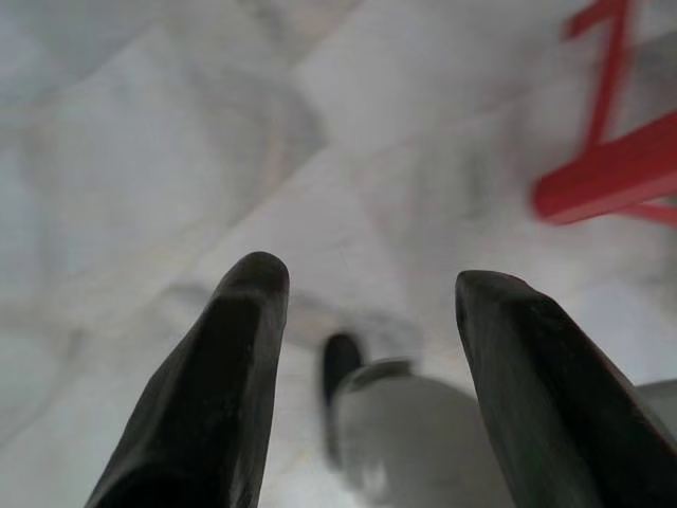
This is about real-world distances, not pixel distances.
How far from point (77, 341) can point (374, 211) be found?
18.97 inches

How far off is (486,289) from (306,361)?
574 millimetres

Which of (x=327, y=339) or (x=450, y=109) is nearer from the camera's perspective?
(x=327, y=339)

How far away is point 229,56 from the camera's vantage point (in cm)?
73.0

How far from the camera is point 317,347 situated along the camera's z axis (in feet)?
2.090

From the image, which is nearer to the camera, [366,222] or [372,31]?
[366,222]

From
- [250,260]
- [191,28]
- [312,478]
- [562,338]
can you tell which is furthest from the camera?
[191,28]

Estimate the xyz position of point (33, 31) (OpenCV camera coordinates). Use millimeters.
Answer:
(-601, -437, 837)

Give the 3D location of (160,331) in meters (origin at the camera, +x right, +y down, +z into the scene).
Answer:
(-0.266, 0.114, 0.634)

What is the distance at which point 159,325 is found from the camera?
634 millimetres

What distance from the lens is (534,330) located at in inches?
2.68

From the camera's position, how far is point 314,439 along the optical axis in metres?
0.630

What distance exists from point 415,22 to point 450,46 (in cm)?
8.1

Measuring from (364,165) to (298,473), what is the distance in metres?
0.470

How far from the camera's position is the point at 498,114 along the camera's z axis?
2.658 ft

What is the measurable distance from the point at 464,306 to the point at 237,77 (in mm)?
708

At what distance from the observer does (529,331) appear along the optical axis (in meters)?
0.068

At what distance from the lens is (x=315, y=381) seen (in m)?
0.635

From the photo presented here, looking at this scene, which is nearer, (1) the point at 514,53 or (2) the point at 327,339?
(2) the point at 327,339

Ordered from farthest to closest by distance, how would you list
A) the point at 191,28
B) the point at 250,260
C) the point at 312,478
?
the point at 191,28
the point at 312,478
the point at 250,260

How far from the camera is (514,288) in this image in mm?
82

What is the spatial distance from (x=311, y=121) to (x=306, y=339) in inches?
13.20

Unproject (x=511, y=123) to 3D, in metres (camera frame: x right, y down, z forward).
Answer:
(0.322, -0.248, 0.809)
